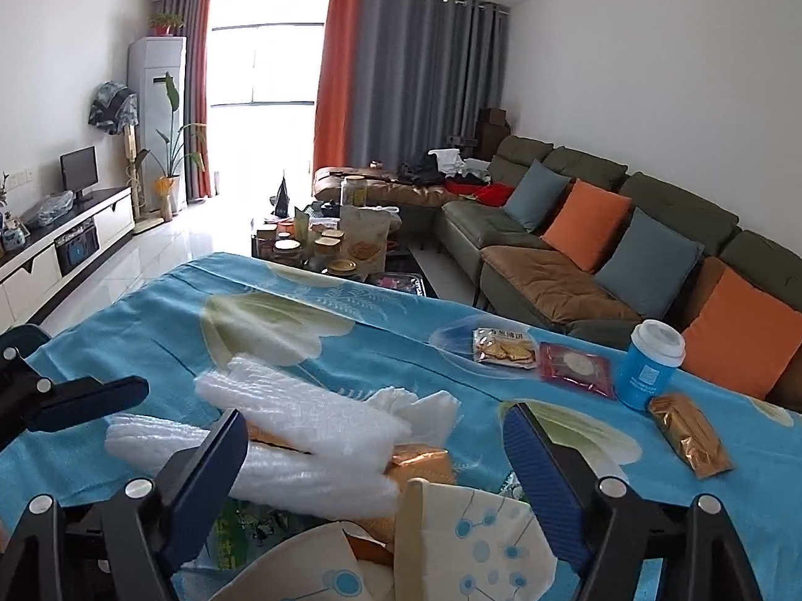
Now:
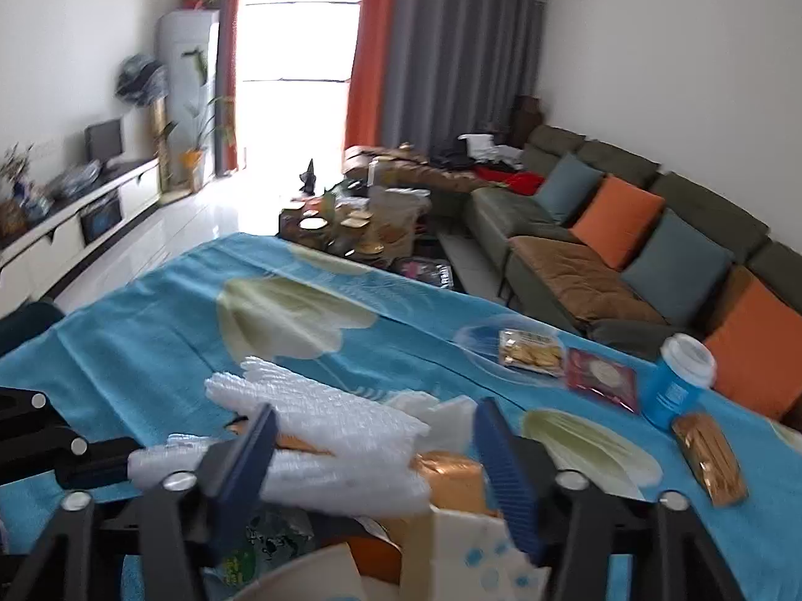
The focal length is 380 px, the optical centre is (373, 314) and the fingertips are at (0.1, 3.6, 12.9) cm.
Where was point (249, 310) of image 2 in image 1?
[231, 324]
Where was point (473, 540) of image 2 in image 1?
[460, 512]
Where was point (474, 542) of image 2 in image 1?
[462, 514]
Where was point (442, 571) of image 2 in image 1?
[433, 544]
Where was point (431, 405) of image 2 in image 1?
[410, 401]
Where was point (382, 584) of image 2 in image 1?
[374, 565]
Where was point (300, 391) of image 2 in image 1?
[285, 391]
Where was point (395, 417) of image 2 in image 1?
[375, 415]
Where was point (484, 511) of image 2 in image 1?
[467, 485]
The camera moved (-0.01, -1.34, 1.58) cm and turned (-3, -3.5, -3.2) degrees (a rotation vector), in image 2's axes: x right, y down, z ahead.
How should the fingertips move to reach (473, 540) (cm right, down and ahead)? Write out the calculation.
In image 1: (460, 512)
Lens distortion: too large to triangulate
Estimated depth: about 13.8 cm
Right of the camera: about 4.3 cm
Down from the camera: about 9.7 cm
From the fingertips = (right, down, depth) - fingertips = (4.3, 9.7, 13.8) - (0.1, 3.6, 12.9) = (4.2, 6.1, 0.9) cm
Between the fingers? no
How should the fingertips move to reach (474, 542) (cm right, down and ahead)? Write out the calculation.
In image 1: (462, 514)
Lens distortion: too large to triangulate
Estimated depth: about 13.8 cm
Right of the camera: about 4.4 cm
Down from the camera: about 9.8 cm
From the fingertips = (right, down, depth) - fingertips = (4.4, 9.8, 13.8) - (0.1, 3.6, 12.9) = (4.3, 6.2, 0.9) cm
Between the fingers? no
